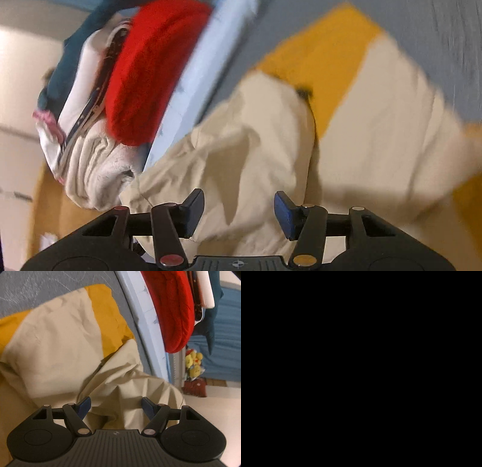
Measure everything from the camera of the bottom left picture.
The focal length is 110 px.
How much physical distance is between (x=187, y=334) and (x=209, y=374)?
179.4cm

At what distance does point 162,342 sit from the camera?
55.8cm

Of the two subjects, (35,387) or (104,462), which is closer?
(104,462)

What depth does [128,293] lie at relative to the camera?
30.2cm

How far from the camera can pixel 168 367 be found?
2.786ft

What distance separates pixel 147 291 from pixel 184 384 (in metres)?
1.322

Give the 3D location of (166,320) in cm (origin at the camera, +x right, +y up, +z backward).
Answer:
(24.1, 25.4, -47.0)

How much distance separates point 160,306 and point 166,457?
0.566m

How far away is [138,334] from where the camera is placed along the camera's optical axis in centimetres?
40.3

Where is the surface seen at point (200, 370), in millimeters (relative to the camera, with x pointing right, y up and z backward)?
(1057, 18, -1142)

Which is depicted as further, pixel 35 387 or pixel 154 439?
pixel 35 387

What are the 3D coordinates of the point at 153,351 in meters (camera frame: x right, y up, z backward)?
(0.163, 0.094, -0.490)

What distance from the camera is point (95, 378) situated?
6.85 inches

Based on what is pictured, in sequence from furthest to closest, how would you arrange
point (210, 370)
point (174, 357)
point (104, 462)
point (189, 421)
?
1. point (210, 370)
2. point (174, 357)
3. point (189, 421)
4. point (104, 462)

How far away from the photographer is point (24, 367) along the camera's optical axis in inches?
4.29

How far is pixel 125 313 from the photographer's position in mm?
333

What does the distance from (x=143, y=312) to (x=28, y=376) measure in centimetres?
42.1

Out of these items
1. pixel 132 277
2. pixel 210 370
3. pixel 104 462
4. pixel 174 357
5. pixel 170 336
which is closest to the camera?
pixel 104 462

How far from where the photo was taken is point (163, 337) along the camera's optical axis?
55.1 centimetres

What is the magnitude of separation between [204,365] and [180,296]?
1.815 m

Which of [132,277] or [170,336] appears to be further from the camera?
[170,336]

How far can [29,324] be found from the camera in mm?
108

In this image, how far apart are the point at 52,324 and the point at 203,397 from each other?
1680 millimetres
